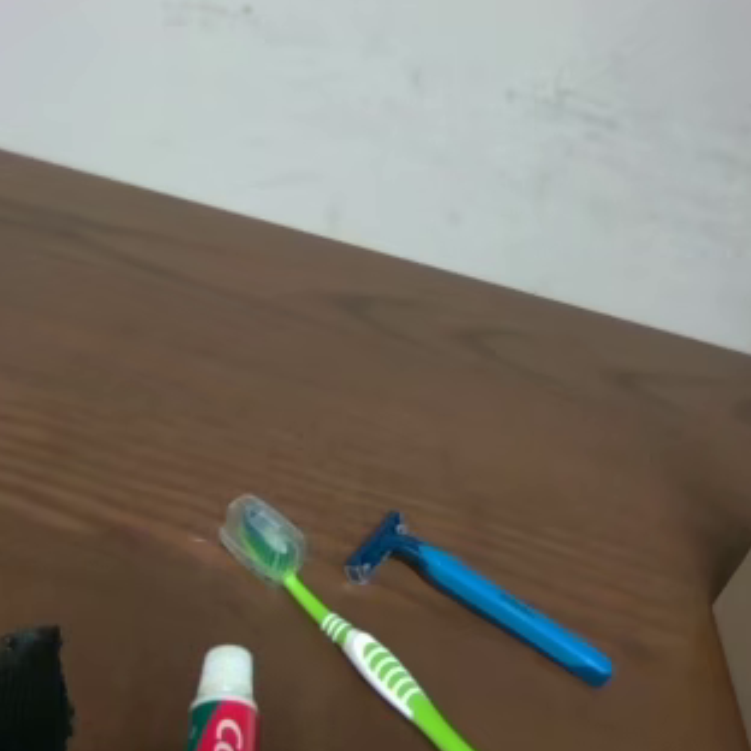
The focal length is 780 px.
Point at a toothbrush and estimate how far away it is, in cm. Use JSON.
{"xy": [261, 537], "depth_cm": 31.5}
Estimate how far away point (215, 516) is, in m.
0.338
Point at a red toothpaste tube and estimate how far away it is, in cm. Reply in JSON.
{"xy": [222, 716], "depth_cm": 23.8}
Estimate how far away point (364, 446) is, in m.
0.407
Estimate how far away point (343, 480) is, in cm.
38.1
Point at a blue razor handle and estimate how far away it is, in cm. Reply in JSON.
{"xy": [475, 590], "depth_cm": 32.4}
